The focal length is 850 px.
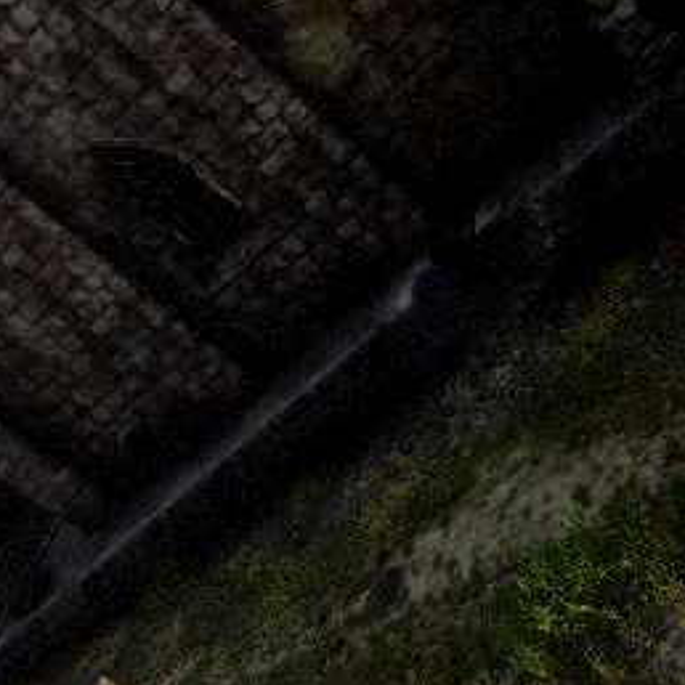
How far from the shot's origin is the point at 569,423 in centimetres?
992

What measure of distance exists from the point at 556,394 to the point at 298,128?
19.0 feet

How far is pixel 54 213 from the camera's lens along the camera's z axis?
48.2 feet

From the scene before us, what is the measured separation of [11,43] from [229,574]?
907 cm

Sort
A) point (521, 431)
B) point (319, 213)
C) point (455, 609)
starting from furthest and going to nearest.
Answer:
point (319, 213), point (521, 431), point (455, 609)

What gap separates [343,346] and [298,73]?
177 inches

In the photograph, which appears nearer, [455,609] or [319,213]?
[455,609]

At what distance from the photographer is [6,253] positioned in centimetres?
1507

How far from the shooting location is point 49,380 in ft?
56.7

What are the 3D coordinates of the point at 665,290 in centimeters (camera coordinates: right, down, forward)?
(385, -67, 1012)

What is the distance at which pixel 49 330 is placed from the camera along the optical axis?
16.5 metres

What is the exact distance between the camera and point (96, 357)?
54.9 ft

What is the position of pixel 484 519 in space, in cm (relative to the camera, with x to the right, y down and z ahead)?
(161, 187, 1019)

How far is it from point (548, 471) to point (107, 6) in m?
9.05

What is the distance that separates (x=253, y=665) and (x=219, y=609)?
156cm

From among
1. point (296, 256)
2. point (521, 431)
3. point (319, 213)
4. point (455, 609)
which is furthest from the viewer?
point (296, 256)

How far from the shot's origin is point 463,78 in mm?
12478

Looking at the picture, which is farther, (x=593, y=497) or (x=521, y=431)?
(x=521, y=431)

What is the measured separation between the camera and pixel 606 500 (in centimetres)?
884

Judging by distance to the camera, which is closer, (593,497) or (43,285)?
(593,497)

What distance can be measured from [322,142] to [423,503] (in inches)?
218

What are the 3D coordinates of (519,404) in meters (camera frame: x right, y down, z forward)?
(2.23, 0.69, 11.06)

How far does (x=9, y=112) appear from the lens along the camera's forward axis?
13878 millimetres
